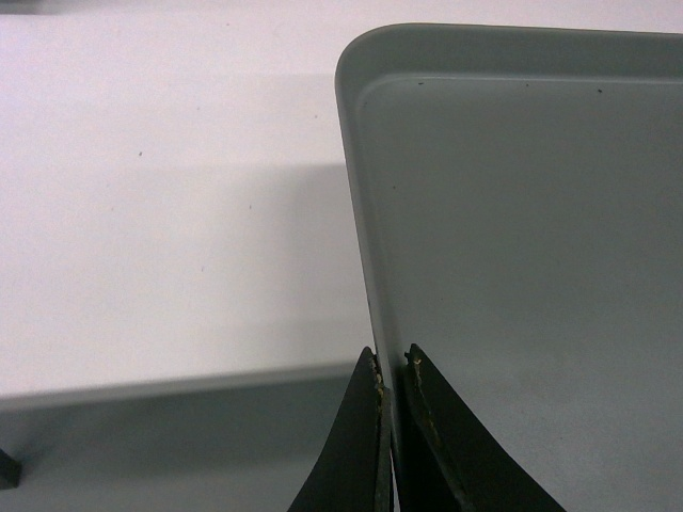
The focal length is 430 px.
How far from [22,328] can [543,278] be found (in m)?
0.211

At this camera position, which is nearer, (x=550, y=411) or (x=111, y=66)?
(x=550, y=411)

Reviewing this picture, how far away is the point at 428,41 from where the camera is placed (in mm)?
159

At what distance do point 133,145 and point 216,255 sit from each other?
0.308ft

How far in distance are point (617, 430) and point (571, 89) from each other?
0.131 m

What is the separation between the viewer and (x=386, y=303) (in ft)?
0.364

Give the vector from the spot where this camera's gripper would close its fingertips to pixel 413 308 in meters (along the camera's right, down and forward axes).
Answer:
(0.008, -0.011, 0.010)

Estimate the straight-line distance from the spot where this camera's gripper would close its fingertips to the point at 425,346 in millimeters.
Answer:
11

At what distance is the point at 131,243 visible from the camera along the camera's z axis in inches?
8.54

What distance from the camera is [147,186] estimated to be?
23.3 cm

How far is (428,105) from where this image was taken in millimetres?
158

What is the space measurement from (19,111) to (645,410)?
33.8 centimetres

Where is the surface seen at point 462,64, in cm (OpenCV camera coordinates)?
(4.4, -7.7, 16.4)

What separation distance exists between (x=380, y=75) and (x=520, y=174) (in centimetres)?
6.5

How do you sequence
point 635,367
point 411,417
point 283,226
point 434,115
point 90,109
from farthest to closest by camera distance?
point 90,109, point 283,226, point 434,115, point 635,367, point 411,417

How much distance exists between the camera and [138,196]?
9.03 inches

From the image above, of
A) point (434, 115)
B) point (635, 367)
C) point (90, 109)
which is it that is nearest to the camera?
point (635, 367)

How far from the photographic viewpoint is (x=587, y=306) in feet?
0.396

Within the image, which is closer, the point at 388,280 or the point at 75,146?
the point at 388,280

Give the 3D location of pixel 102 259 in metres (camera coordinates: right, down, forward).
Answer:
(-0.122, -0.002, 0.213)

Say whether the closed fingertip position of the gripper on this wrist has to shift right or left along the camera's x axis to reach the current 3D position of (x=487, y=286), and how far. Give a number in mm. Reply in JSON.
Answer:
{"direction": "right", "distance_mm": 29}

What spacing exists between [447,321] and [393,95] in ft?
0.304

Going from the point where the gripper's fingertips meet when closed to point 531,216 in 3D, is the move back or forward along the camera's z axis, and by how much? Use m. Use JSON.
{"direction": "forward", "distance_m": 0.032}

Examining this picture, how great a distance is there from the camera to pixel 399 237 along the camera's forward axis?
0.124m

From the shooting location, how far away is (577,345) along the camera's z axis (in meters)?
0.114

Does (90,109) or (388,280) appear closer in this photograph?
(388,280)

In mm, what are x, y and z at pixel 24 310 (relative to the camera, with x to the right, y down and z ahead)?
(-147, 21, 193)
